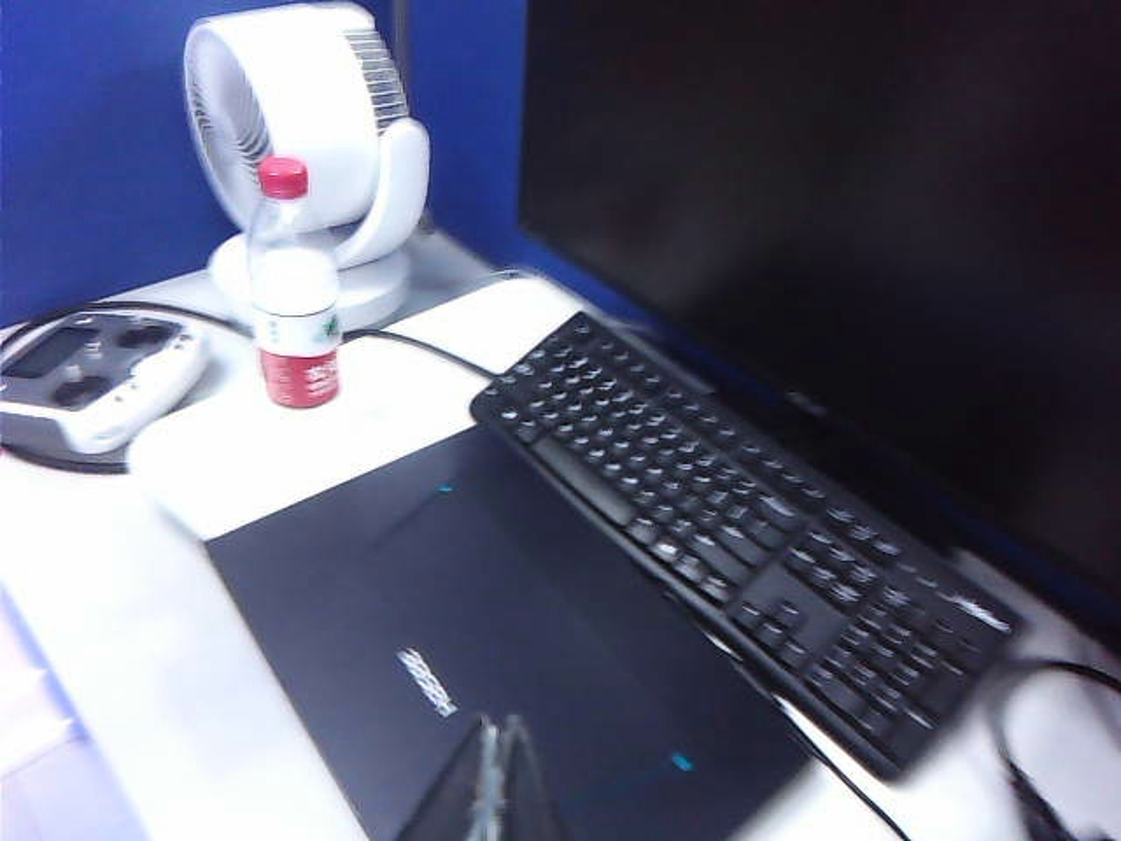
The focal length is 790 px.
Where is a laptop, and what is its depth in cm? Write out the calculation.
Pixel: (433, 596)
Edges: (329, 769), (653, 584)
Size in pixels = √((653 - 329)² + (769 - 584)²) = 373 px
True size ≈ 23.8 cm
Distance = focal length × true size / size in pixels = 790 × 23.8 / 373 = 50.4 cm
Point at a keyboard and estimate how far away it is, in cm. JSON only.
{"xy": [850, 621], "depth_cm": 54.9}
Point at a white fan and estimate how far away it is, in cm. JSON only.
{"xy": [298, 79], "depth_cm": 68.5}
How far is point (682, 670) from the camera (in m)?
0.515
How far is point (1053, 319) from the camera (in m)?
0.417
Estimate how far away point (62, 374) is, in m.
0.689
